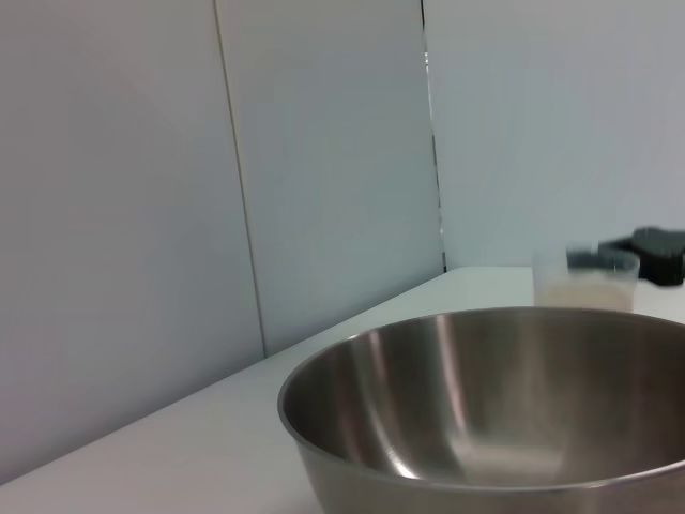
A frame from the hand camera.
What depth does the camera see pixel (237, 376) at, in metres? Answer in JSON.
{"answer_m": 0.623}
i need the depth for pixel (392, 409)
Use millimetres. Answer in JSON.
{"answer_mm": 398}
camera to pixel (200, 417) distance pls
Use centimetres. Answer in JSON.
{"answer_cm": 53.7}
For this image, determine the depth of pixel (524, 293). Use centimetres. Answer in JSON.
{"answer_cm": 77.0}
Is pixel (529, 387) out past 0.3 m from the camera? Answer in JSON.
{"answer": true}
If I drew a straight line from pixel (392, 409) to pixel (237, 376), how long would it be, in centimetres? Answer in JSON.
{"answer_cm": 25.9}
